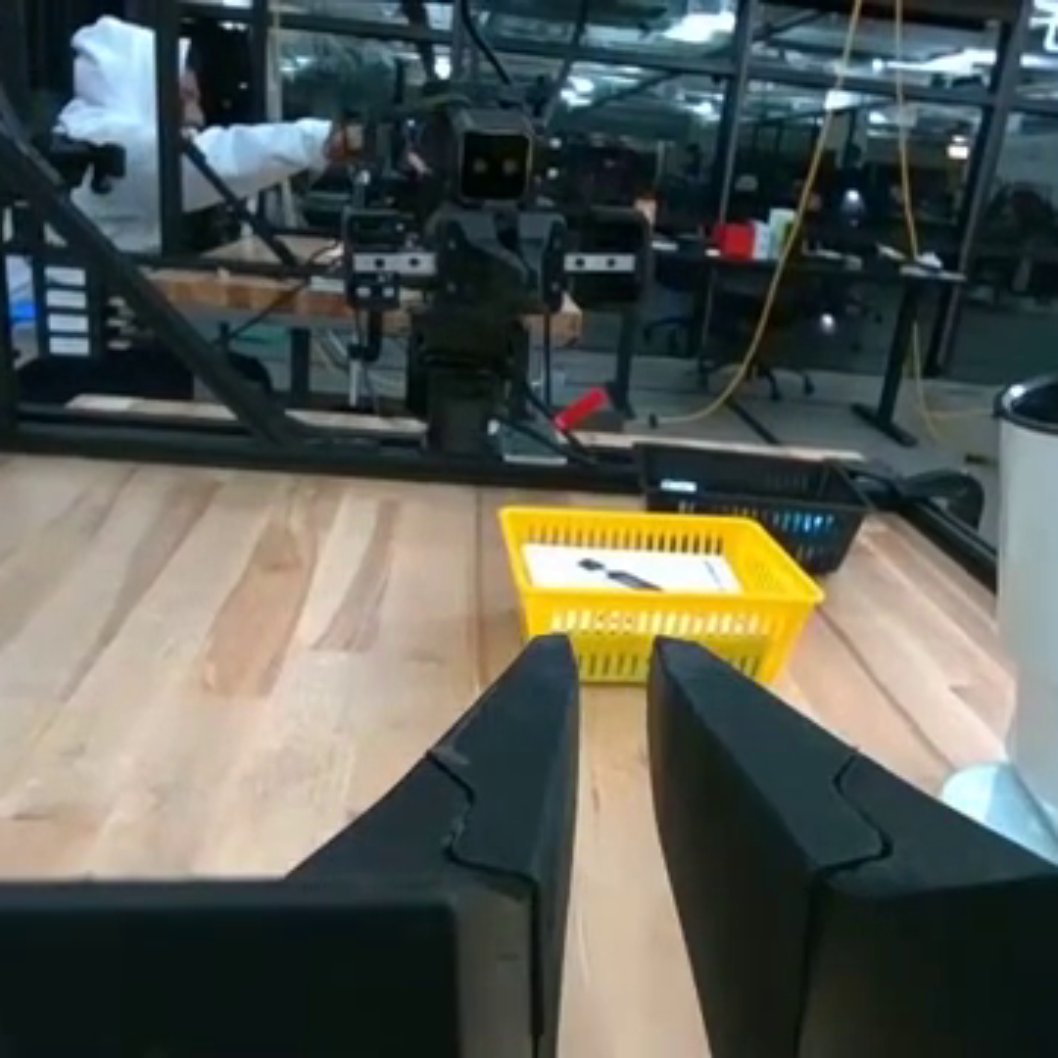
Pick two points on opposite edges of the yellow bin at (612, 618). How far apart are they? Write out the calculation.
Physical size ≈ 14.9 cm
Opposite edges: (521, 596), (821, 596)
Size in the image = 821 - 521 = 300 px
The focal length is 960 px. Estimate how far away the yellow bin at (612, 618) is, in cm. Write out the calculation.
Depth = focal length * physical size / size in the image = 960 * 14.9 / 300 = 47.7 cm
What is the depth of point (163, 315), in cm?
69.8
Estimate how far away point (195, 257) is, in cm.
186.3
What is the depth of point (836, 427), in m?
4.124
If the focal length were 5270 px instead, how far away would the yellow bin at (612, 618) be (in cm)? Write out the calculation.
Depth = focal length * physical size / size in the image = 5270 * 14.9 / 300 = 261.7 cm
